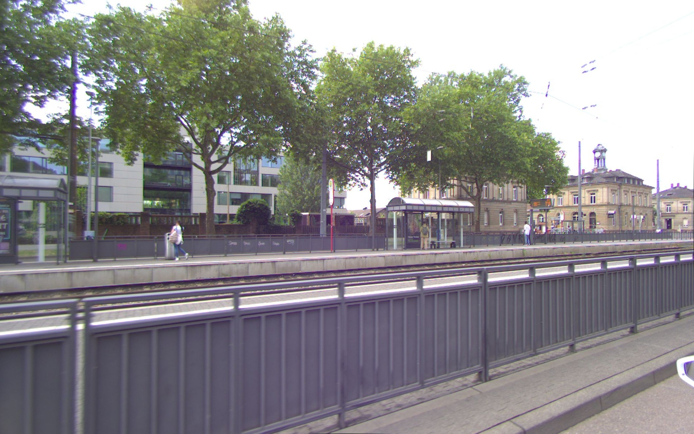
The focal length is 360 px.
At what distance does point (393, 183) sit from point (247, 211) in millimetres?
15002

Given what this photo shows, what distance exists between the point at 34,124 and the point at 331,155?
20.9 meters

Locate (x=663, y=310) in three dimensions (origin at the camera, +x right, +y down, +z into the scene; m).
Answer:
(4.50, 1.25, 5.10)

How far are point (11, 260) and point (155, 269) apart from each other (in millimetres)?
6071

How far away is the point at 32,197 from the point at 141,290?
5.37 meters

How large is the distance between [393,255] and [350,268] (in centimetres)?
288

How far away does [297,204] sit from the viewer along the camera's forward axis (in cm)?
4996

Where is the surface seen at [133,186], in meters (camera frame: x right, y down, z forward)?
(-36.08, -5.27, 59.50)

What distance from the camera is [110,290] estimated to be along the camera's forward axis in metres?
9.79

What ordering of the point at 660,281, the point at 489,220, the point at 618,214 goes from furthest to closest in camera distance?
the point at 618,214 → the point at 489,220 → the point at 660,281

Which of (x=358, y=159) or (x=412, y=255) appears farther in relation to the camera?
(x=358, y=159)

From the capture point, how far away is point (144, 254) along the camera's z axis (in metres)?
14.8

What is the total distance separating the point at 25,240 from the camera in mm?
26536

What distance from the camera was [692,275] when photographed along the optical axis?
566 centimetres

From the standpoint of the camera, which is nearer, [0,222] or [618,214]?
[0,222]

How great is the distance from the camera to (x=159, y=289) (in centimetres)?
1028

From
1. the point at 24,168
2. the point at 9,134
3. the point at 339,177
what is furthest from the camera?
the point at 24,168

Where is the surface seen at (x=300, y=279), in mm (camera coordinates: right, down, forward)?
(-1544, 1789, 11178)

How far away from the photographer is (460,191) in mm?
50465

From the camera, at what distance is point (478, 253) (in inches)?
744

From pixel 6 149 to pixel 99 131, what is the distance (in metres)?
5.30

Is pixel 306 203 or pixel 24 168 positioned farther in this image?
pixel 24 168

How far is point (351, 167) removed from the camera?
35419mm
